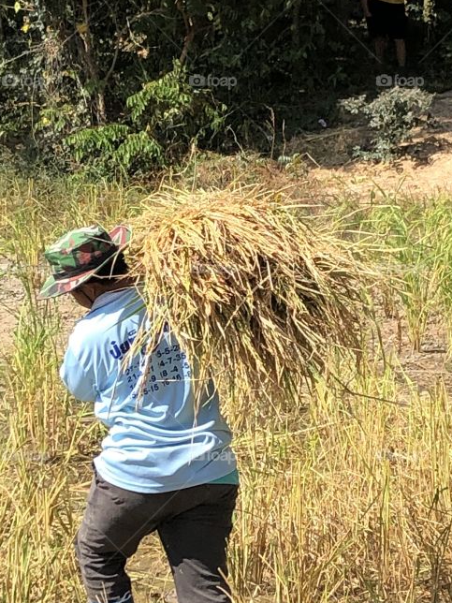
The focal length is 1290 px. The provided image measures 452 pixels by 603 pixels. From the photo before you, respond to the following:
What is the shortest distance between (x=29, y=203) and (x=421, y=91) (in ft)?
14.7

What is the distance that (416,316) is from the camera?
6.27 metres

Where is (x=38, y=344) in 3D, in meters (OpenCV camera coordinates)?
(-0.77, 0.17, 5.29)

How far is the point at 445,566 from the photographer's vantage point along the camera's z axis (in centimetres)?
373

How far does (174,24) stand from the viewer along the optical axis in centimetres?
1207

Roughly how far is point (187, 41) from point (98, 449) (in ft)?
25.2

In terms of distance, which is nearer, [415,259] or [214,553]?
[214,553]

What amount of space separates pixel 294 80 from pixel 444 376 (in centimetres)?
794

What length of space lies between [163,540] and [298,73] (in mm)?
10602

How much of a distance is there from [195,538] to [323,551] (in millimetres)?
755

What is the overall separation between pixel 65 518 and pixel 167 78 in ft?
26.2

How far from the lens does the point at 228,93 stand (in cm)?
1244

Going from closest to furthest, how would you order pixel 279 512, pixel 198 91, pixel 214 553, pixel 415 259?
pixel 214 553 < pixel 279 512 < pixel 415 259 < pixel 198 91

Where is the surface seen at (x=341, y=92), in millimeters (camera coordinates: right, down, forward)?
(1186, -2149, 13566)

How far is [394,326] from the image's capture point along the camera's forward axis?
6.66 meters

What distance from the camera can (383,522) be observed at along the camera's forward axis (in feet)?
12.5

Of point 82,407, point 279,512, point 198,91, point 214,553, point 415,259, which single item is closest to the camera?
point 214,553

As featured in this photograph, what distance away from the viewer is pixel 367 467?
419cm

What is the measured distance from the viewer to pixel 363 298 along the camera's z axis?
3.14 m

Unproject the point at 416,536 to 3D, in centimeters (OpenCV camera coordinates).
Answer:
(57, 71, 385)

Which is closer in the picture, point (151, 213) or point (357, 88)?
point (151, 213)

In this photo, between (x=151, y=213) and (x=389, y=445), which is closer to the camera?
(x=151, y=213)

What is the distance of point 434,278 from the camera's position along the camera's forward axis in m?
6.39
